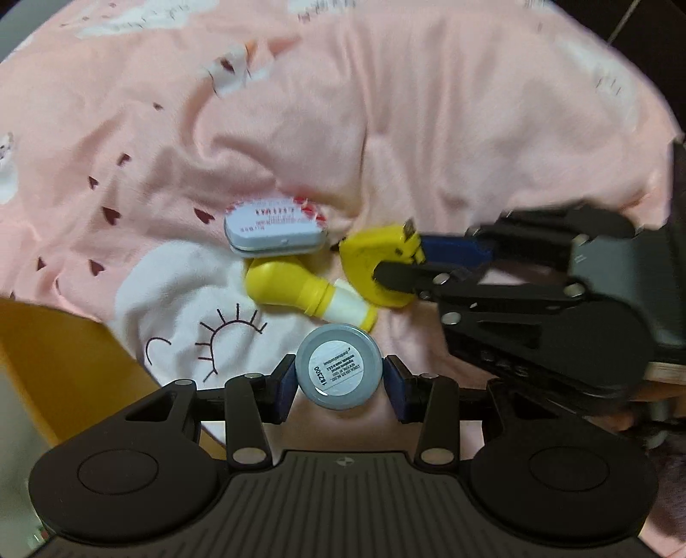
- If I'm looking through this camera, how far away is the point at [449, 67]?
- 16.9 centimeters.
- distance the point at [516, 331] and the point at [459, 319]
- 2.3 centimeters.
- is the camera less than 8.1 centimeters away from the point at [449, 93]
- No.
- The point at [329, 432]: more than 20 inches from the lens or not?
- No.
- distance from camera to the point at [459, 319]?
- 11.2 centimeters.
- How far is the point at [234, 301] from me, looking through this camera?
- 20.4 centimeters.
